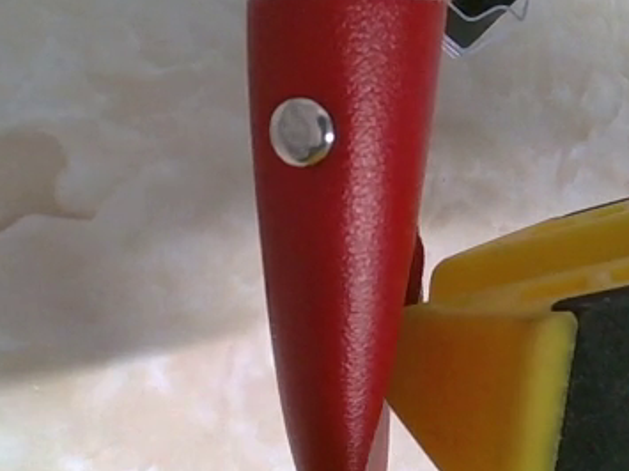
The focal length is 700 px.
Compute the depth of the surface at [6, 41] in camera coordinates. [centimeters]
Answer:
roughly 19.2 cm
What is the depth value of the surface at [610, 429] (centimeters)?
Answer:
roughly 7.9 cm
What's the depth of the surface at [190, 211] in this frame (centimeters)?
Answer:
roughly 21.8 cm
How far into the scene is the surface at [100, 188], counting from the camera (centimeters)?
Answer:
roughly 20.0 cm
Tell me which of the surface at [261, 326] and the surface at [73, 438] sits nearer to the lens.
Answer:
the surface at [73, 438]
Straight-line distance, the surface at [610, 429] to the surface at [261, 326] (centimeters)?
Answer:
roughly 15.6 cm
